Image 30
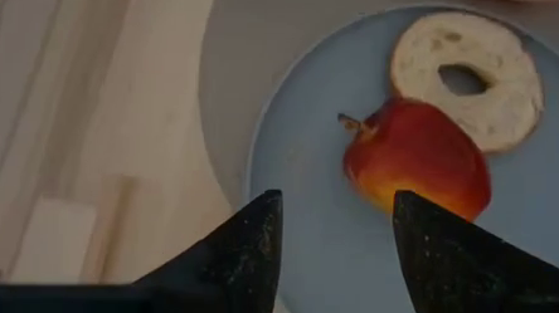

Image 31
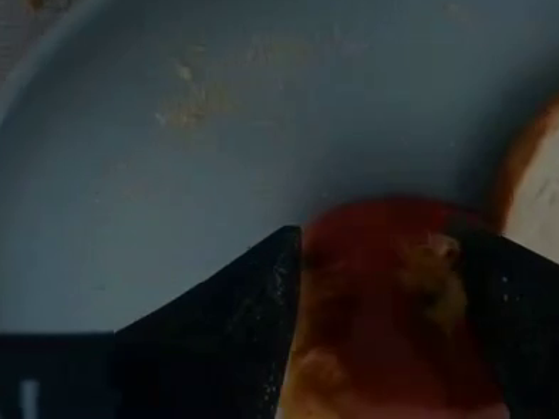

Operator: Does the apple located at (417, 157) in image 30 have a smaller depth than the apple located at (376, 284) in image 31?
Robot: no
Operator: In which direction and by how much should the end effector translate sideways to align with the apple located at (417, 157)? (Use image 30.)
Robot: right by 5.0 cm
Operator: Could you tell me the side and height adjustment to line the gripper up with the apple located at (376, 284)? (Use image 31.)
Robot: left by 0.3 cm / down by 0.6 cm
